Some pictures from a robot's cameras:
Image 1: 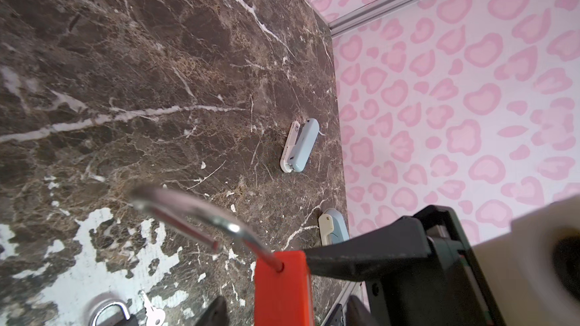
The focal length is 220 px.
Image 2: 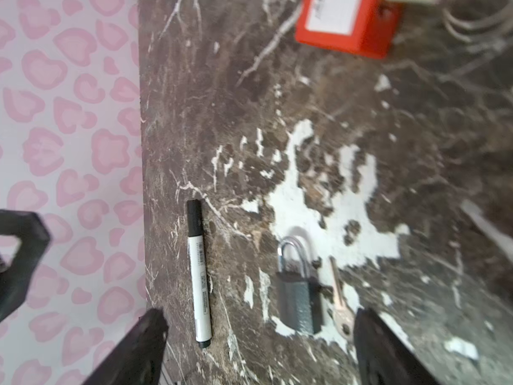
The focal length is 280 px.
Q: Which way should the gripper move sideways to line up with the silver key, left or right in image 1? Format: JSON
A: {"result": "left"}
